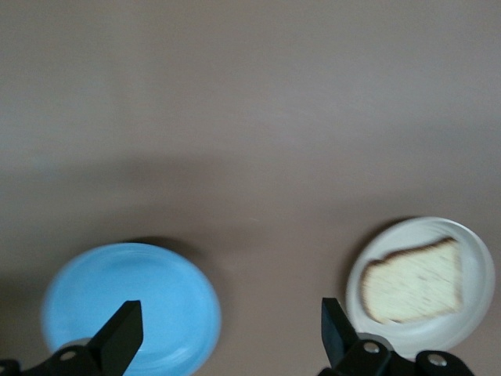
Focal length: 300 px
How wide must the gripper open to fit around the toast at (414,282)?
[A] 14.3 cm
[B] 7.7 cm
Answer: [A]
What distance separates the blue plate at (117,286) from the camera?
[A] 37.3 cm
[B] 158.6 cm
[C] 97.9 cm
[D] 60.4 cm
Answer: [A]
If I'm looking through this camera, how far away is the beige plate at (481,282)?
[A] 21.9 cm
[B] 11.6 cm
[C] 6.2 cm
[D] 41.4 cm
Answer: [D]
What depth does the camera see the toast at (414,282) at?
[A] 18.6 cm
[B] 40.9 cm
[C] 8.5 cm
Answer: [B]
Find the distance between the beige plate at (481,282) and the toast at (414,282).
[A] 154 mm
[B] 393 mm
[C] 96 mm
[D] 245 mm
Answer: [C]
